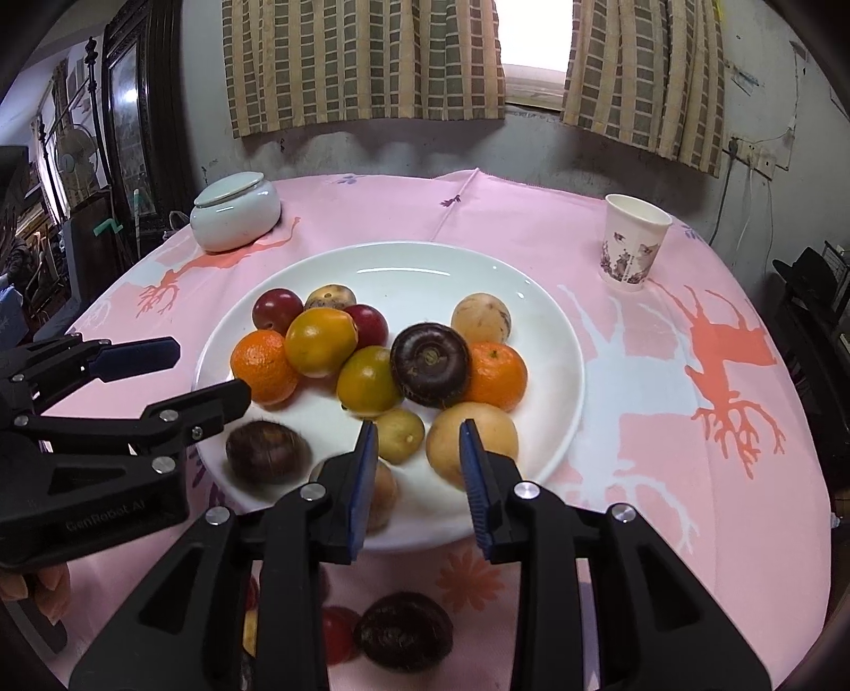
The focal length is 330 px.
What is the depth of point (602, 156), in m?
0.690
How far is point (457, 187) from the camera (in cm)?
44.6
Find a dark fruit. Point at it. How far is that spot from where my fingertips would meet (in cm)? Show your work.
Where the fingertips would meet: pixel (423, 437), depth ≈ 12.9 cm
Dark fruit: pixel (429, 356), depth ≈ 15.6 cm
Forward = object depth - fingertip depth = 15.6 - 12.9 = 2.7 cm
Right of the fingertips ≈ 0.3 cm
Down from the fingertips ≈ -3.2 cm
Total distance = √(forward² + right² + down²) = √(2.7² + 0.3² + (-3.2)²) = 4.2 cm
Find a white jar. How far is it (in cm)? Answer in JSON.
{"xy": [237, 209], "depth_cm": 34.1}
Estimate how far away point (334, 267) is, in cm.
27.6
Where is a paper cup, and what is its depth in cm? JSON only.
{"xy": [636, 226], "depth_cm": 22.7}
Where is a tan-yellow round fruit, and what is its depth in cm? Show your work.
Location: (482, 318)
Edge pixels: (451, 318), (510, 317)
Size in pixels = √((510 - 451)² + (318 - 317)²) = 59 px
Real size ≈ 3.9 cm
Distance from the camera = focal length · real size / size in pixels = 330 · 3.9 / 59 = 21.8 cm
